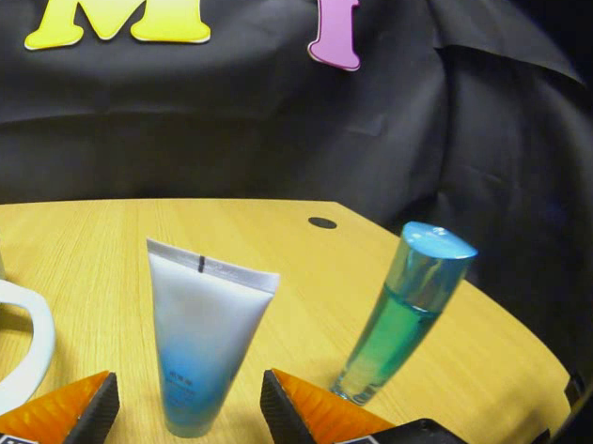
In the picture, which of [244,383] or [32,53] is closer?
[244,383]

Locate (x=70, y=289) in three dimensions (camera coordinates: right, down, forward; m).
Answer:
(-0.202, 0.068, 0.210)

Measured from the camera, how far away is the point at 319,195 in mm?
709

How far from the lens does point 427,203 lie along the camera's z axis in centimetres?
71.4

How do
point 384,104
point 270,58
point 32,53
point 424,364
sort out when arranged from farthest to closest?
point 384,104
point 270,58
point 32,53
point 424,364

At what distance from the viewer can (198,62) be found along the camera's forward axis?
0.465 m

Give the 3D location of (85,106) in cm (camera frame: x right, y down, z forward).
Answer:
(-33.8, -24.6, 39.1)

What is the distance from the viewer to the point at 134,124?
0.451 m

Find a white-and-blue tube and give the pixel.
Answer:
(200,333)

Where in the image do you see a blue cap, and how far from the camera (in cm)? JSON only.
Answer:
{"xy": [429, 266], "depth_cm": 12.0}

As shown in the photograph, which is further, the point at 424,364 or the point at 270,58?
the point at 270,58

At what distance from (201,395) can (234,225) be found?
362 millimetres

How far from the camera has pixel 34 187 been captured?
384mm

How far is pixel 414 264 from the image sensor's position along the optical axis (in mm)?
124

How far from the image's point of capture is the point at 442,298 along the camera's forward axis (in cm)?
12.4

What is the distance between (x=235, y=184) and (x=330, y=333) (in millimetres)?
427

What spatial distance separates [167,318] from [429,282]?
0.108 metres

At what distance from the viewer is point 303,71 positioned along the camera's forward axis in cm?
57.3

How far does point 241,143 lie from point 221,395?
0.538 meters
